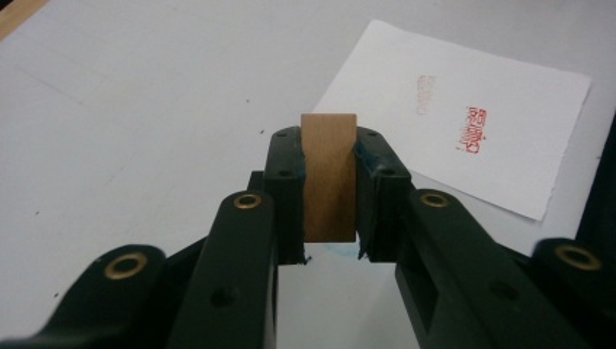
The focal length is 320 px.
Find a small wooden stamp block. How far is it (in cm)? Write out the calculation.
Position in the image: (330, 175)
Endpoints: (329, 114), (329, 242)
Span in the image = 242 - 114 = 128 px
Actual span: about 4.1 cm
Depth = focal length * actual span / span in the image = 320 * 4.1 / 128 = 10.2 cm
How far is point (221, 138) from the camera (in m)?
0.22
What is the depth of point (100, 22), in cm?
29.8
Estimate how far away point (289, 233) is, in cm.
8.3
